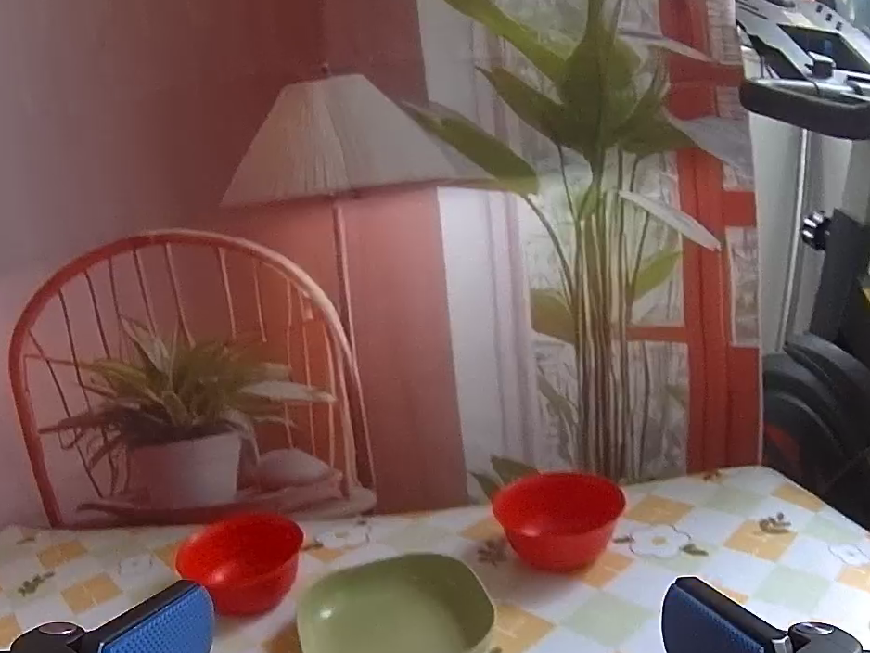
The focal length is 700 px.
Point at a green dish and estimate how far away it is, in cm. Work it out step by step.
Pixel: (410, 621)
Edge pixels: (302, 648), (490, 601)
Size in pixels = √((490 - 302)² + (648 - 601)²) = 194 px
Physical size ≈ 15.0 cm
Depth = focal length · physical size / size in pixels = 700 · 15.0 / 194 = 54.1 cm
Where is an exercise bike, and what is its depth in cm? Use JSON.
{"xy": [852, 424], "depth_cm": 78.1}
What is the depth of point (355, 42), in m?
0.634
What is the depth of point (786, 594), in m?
0.512
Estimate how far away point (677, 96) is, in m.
0.708
